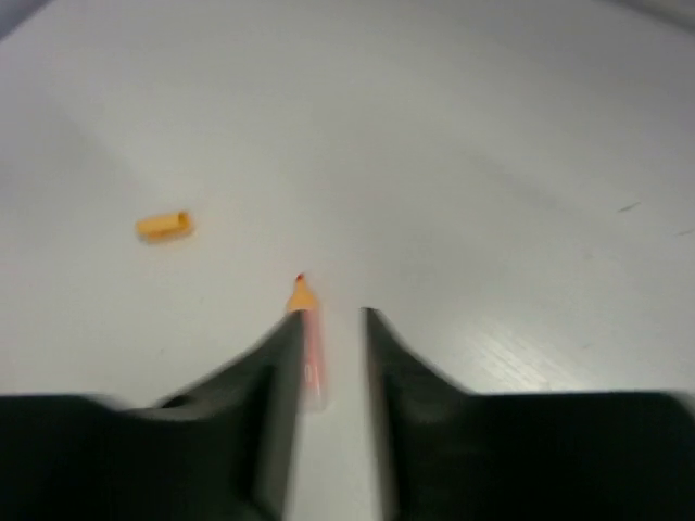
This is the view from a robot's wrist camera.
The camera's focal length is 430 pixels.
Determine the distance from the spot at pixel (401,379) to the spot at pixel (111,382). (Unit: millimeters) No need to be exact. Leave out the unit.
320
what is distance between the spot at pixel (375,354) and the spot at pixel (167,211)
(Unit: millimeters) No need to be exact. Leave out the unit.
326
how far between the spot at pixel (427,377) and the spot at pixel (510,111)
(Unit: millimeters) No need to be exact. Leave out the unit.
357
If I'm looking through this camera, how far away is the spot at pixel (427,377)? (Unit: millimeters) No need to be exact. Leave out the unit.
88
